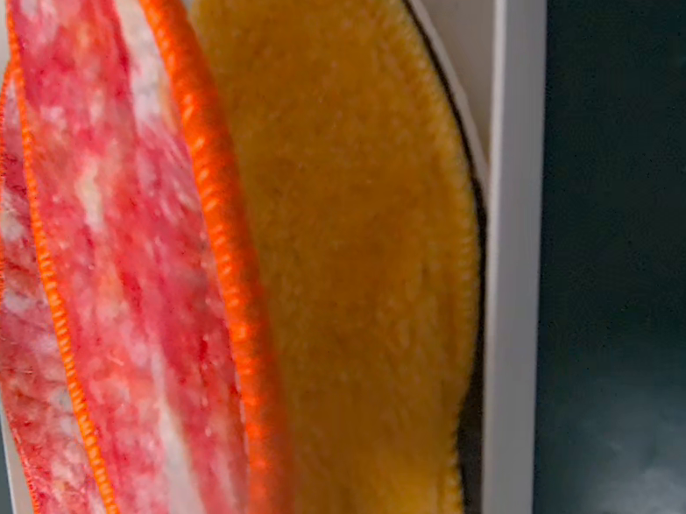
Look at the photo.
Operator: If I drew a straight line from the point at 133,239 to the point at 335,93, how long would it be, in inches? Round it.
Robot: 2 inches.
Operator: the depth at the point at 133,239, in inches? Round it.
Robot: 4 inches.
Operator: Would you say the point at 21,315 is behind the point at 339,286, depth-wise, from the camera's view?
Robot: Yes.
Operator: Along the viewing direction, how far away is the point at 180,480, in inches? Round it.
Robot: 4 inches.
Operator: Find the distance between the point at 57,192 and the camera. Give it in inches. Round it.
Robot: 5 inches.
